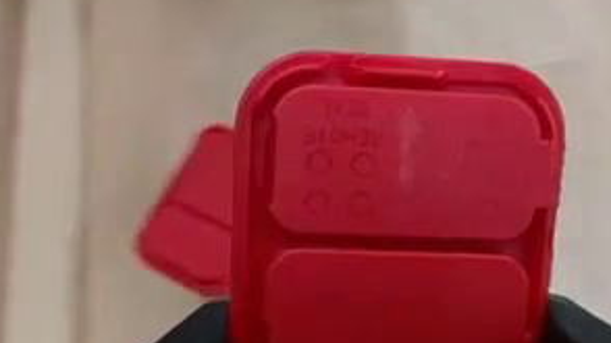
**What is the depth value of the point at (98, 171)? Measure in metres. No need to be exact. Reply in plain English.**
The depth of the point at (98, 171) is 0.38 metres.

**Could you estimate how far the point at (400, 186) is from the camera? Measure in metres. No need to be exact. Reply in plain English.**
The point at (400, 186) sits 0.09 metres from the camera.

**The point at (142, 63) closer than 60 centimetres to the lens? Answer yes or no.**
Yes

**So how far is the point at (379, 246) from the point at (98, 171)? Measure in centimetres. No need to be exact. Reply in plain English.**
The distance from the point at (379, 246) to the point at (98, 171) is 31 centimetres.

